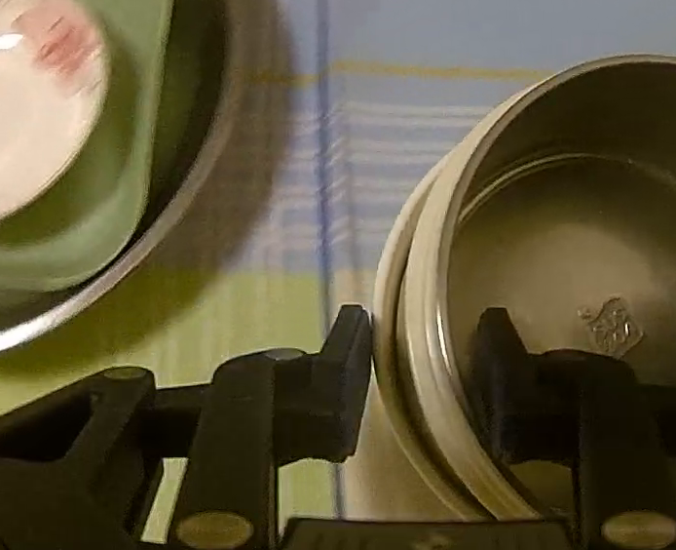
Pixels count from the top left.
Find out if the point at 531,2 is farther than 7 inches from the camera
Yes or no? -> yes
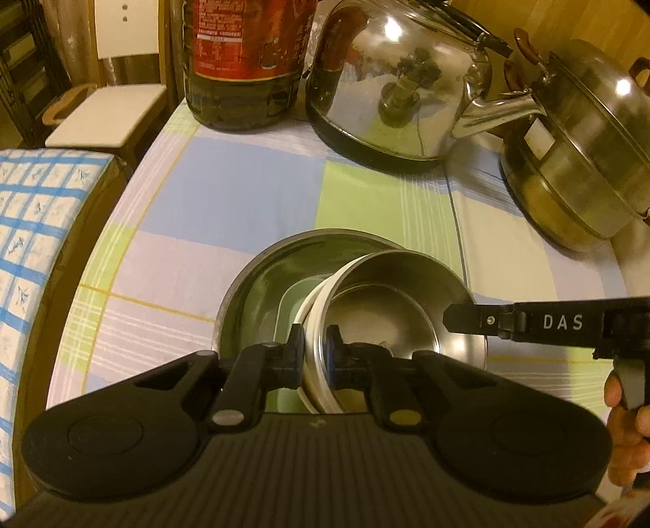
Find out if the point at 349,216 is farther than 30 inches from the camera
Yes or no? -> no
